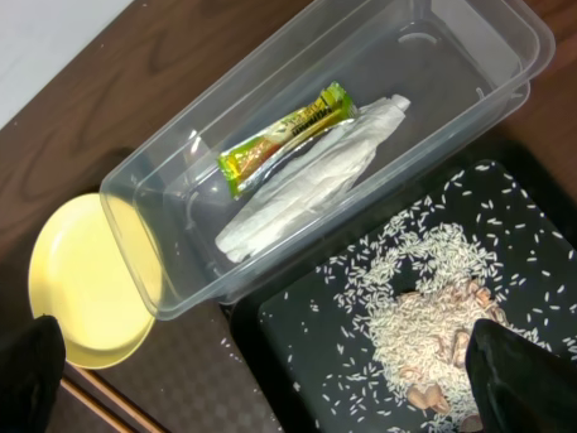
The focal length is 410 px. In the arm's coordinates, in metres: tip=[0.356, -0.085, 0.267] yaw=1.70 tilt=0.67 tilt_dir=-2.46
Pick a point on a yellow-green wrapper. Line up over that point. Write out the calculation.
Yellow-green wrapper: pixel (332, 109)
Going straight down, the gripper lands at: (385, 284)
Gap right in the picture: about -0.037 m
Gap up in the picture: about 0.149 m
Picture right, in the arm's axes = (cos(yaw), sin(yaw)) = (cos(1.70), sin(1.70)) = (-0.129, 0.992)
Picture up, in the arm's axes = (-sin(yaw), cos(yaw)) = (-0.992, -0.129)
Move = gap right * picture right + gap up * picture up = -0.037 * (-0.129, 0.992) + 0.149 * (-0.992, -0.129) = (-0.143, -0.056) m
Target = tip + move = (0.356, -0.085) + (-0.143, -0.056) = (0.213, -0.141) m
Distance to move = sqrt((-0.143)^2 + (-0.056)^2) = 0.154 m
Already lined up (within 0.02 m)? 0.154 >= 0.02, so no
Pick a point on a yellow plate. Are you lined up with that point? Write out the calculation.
Yellow plate: pixel (82, 289)
Going straight down, the gripper lands at: (385, 284)
Gap right in the picture: about -0.330 m
Gap up in the picture: about -0.017 m
Picture right, in the arm's axes = (cos(yaw), sin(yaw)) = (cos(1.70), sin(1.70)) = (-0.129, 0.992)
Picture up, in the arm's axes = (-sin(yaw), cos(yaw)) = (-0.992, -0.129)
Move = gap right * picture right + gap up * picture up = -0.330 * (-0.129, 0.992) + (-0.017) * (-0.992, -0.129) = (0.059, -0.325) m
Target = tip + move = (0.356, -0.085) + (0.059, -0.325) = (0.415, -0.410) m
Distance to move = sqrt(0.059^2 + (-0.325)^2) = 0.330 m
Lined up (within 0.02 m)? 0.330 >= 0.02, so no
